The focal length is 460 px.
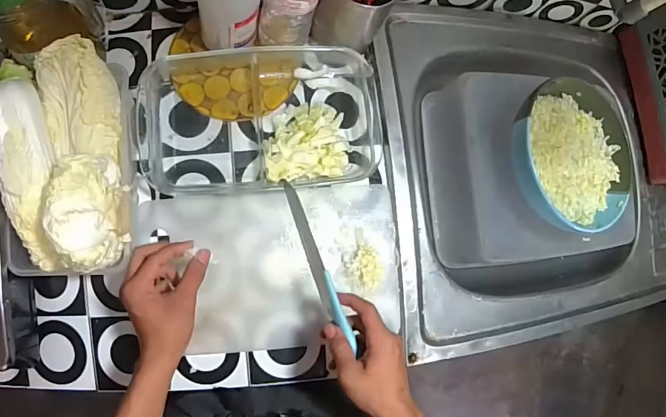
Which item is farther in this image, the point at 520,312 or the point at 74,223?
the point at 520,312

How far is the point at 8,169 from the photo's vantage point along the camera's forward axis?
1.165 feet

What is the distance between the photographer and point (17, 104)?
35.8 centimetres

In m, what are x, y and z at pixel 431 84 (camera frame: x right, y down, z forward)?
(0.155, -0.188, 0.678)

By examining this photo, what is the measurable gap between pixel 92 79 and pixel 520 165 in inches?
20.22

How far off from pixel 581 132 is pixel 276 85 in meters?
0.44

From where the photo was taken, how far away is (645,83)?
2.216 ft

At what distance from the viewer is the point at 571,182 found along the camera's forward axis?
0.56m

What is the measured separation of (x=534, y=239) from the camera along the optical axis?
62.5 centimetres

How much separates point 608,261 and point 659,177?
18.3cm

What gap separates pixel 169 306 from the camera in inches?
16.13

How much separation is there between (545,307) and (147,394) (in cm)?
55.9

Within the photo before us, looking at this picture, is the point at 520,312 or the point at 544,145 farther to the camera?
the point at 520,312

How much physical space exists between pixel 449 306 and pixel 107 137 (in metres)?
0.48

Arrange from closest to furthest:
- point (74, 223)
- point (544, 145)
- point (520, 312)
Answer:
point (74, 223) → point (544, 145) → point (520, 312)

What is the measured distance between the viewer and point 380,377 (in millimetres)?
425

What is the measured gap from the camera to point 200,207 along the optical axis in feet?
1.82

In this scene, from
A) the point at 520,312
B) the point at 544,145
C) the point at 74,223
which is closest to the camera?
the point at 74,223

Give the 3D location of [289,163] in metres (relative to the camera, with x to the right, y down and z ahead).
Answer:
(-0.053, -0.055, 0.552)

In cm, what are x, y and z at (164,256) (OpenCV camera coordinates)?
(-16.3, 4.7, 42.3)

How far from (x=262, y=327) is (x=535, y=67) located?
58.2 centimetres

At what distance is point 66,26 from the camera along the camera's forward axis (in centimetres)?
40.1
